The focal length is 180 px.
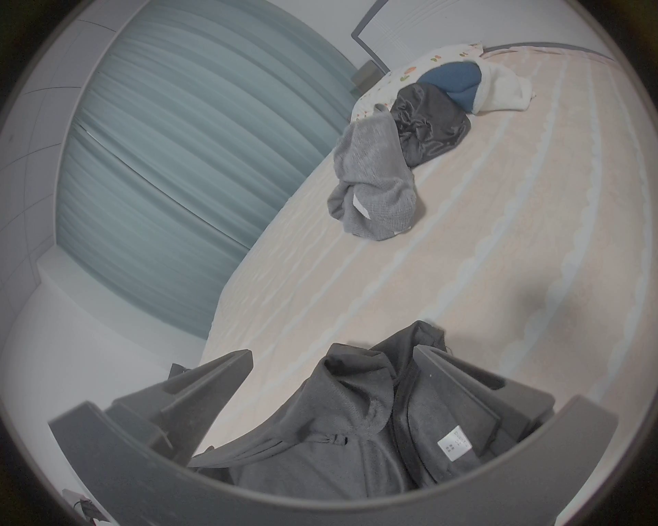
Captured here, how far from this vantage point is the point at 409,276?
0.606ft

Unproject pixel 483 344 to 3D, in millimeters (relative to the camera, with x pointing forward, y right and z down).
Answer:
(101, 118, 62)

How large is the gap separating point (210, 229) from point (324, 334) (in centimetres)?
149.9

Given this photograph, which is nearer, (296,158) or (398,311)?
(398,311)

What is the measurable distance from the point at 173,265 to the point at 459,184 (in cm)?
203.8

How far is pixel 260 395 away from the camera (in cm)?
25.9

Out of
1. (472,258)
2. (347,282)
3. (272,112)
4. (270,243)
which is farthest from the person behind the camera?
(272,112)

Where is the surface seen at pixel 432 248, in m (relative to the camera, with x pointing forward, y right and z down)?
(0.179, 0.115, -0.016)

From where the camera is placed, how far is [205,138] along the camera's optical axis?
0.943 m

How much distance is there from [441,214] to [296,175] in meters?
1.283

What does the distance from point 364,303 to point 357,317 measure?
0.063ft

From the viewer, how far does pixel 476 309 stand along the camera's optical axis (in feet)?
0.386

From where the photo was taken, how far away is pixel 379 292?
20.4 centimetres

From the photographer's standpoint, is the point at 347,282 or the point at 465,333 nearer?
the point at 465,333

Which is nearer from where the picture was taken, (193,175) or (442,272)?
(442,272)

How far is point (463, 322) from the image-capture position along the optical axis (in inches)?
4.77

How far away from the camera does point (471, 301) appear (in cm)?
12.4

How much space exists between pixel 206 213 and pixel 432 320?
5.221ft

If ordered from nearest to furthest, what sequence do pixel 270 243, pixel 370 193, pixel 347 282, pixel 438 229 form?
pixel 438 229, pixel 370 193, pixel 347 282, pixel 270 243

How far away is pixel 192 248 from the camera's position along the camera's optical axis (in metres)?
1.343

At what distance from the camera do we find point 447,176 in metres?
0.209

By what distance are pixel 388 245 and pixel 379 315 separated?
0.097 meters

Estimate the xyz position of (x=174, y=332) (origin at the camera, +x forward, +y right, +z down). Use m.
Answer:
(1.760, -1.991, 0.887)
